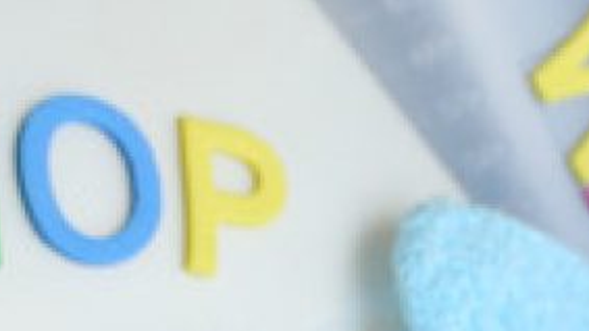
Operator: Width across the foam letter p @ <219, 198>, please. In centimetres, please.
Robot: 1.8
